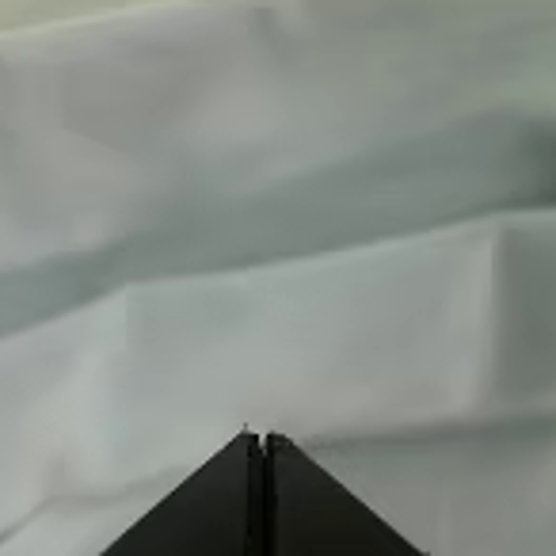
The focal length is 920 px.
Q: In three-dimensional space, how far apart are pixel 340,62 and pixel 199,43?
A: 1.8 inches
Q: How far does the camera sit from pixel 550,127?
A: 11.6 inches
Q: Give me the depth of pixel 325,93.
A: 10.0 inches
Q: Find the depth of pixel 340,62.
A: 10.0 inches
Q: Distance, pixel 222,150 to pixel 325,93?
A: 1.4 inches
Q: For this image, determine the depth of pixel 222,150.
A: 9.3 inches
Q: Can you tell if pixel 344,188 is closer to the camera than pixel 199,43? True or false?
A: False
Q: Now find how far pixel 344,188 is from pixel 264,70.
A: 1.7 inches
